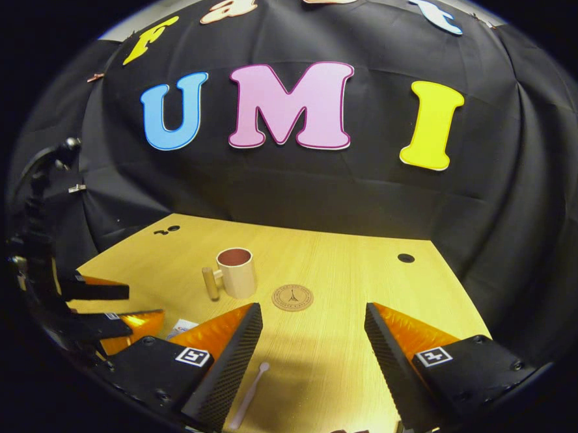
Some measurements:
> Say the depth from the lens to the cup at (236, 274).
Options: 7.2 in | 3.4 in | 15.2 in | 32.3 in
15.2 in
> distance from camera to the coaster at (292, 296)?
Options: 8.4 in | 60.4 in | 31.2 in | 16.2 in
16.2 in
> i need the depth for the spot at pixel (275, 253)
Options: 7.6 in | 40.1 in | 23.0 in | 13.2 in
23.0 in
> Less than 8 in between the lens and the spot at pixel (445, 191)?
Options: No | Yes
No
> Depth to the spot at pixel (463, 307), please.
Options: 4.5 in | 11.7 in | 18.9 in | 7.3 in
11.7 in
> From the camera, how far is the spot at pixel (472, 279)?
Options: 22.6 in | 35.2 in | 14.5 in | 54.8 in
22.6 in
